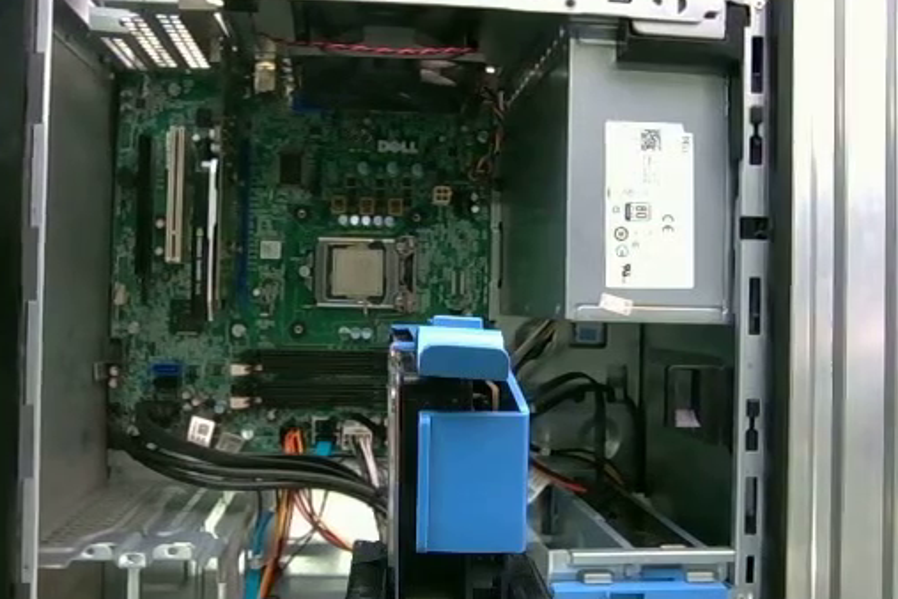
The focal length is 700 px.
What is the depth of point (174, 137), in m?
0.438
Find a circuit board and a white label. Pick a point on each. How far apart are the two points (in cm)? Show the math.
Circuit board: at (286, 231), depth: about 45.5 cm
White label: at (647, 236), depth: about 32.7 cm
Gap in the image plane: about 19.1 cm
Depth gap = 45.5 - 32.7 = 12.8 cm
Total distance = sqrt(gap in the image plane^2 + depth gap^2) = sqrt(19.1^2 + 12.8^2) = 23.0 cm
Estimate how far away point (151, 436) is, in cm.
38.1
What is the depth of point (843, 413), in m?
0.499
